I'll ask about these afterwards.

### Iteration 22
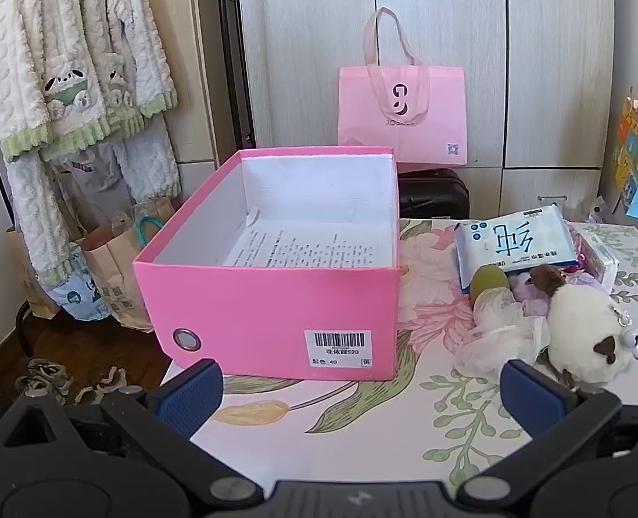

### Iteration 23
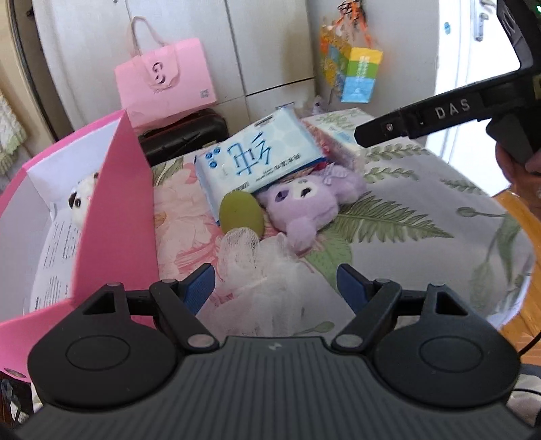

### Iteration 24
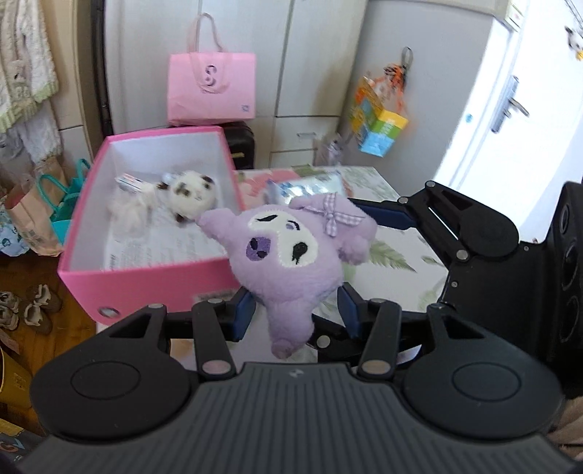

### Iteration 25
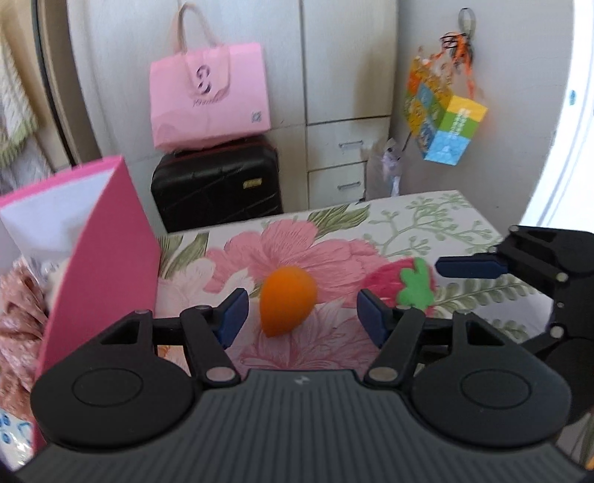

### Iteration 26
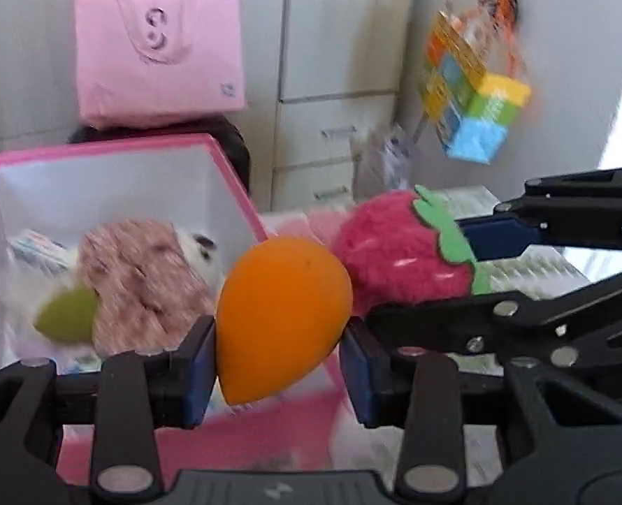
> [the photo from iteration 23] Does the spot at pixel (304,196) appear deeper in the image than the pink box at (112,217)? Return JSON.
{"value": true}
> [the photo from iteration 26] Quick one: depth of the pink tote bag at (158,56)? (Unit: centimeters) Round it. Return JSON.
{"value_cm": 87}
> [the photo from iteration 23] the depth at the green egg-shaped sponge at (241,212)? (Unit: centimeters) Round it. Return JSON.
{"value_cm": 22}
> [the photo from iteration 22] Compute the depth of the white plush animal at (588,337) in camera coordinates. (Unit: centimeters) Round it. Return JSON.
{"value_cm": 28}
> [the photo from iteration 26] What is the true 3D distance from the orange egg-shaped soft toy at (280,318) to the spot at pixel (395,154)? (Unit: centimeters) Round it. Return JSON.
{"value_cm": 124}
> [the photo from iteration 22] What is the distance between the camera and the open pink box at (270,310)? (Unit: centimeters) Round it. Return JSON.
{"value_cm": 31}
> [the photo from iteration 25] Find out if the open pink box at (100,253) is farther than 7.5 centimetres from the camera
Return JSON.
{"value": true}
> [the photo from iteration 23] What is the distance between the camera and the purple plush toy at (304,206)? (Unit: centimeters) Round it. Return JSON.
{"value_cm": 20}
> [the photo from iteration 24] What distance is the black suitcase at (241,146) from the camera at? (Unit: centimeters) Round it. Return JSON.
{"value_cm": 93}
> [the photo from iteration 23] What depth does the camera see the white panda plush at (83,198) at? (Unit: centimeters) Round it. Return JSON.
{"value_cm": 21}
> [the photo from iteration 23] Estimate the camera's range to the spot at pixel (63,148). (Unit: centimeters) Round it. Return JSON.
{"value_cm": 25}
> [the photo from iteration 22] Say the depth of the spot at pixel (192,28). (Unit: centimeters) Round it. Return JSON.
{"value_cm": 112}
